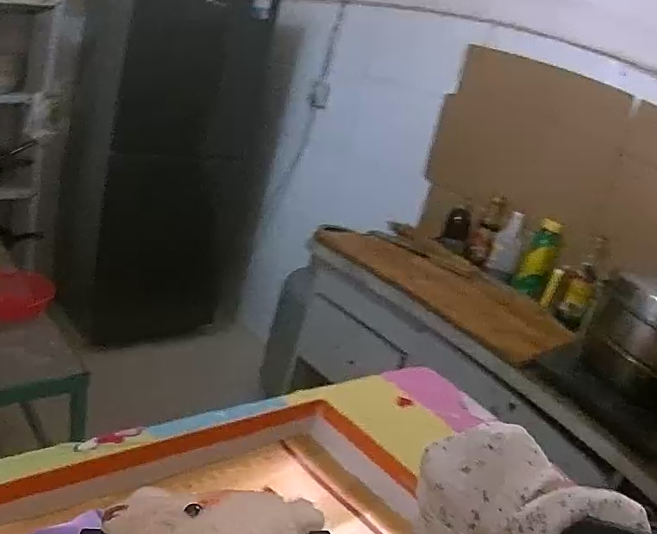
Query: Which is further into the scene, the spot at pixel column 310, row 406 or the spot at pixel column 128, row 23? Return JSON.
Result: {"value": "spot at pixel column 128, row 23"}
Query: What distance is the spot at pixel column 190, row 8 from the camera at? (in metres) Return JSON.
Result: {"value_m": 1.63}
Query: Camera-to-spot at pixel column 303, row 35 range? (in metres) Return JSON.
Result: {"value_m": 2.05}
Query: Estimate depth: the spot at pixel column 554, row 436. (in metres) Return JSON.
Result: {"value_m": 0.88}
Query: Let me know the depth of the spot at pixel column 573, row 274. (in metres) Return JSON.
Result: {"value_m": 1.33}
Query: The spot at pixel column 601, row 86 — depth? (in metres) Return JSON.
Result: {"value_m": 1.29}
